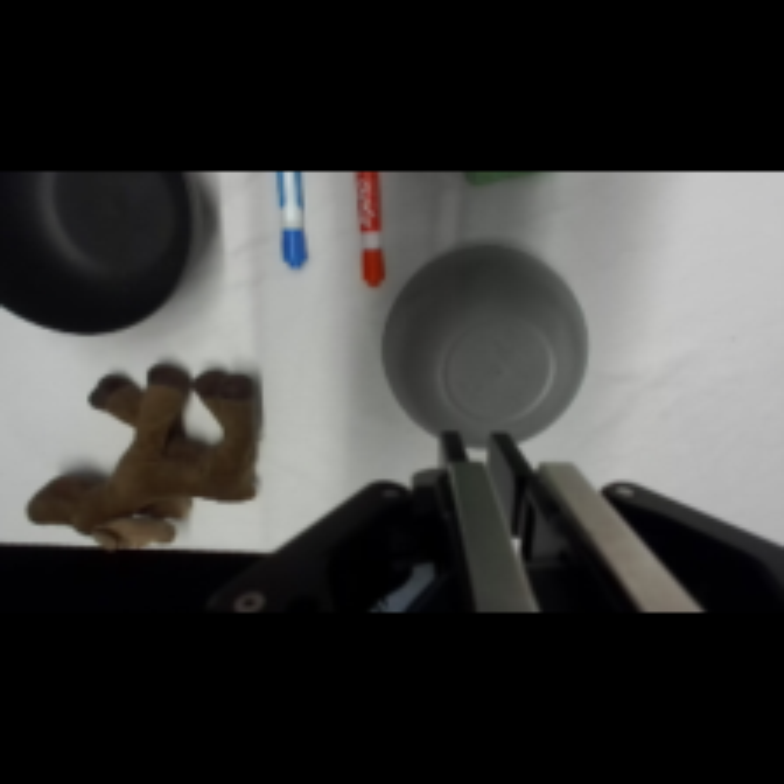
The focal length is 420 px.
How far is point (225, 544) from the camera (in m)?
0.44
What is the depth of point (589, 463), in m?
0.41
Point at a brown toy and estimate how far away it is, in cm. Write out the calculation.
Location: (162, 456)
Endpoints: (140, 546), (150, 371)
Size in the image = sqrt((150 - 140)^2 + (546 - 371)^2) = 175 px
Physical size ≈ 16.1 cm
Distance = focal length * physical size / size in the image = 420 * 16.1 / 175 = 38.6 cm
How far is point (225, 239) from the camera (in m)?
0.35
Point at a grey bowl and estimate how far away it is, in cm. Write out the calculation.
Location: (488, 341)
Endpoints: (413, 275), (554, 416)
Size in the image = sqrt((554 - 413)^2 + (416 - 275)^2) = 199 px
Physical size ≈ 15.9 cm
Distance = focal length * physical size / size in the image = 420 * 15.9 / 199 = 33.6 cm
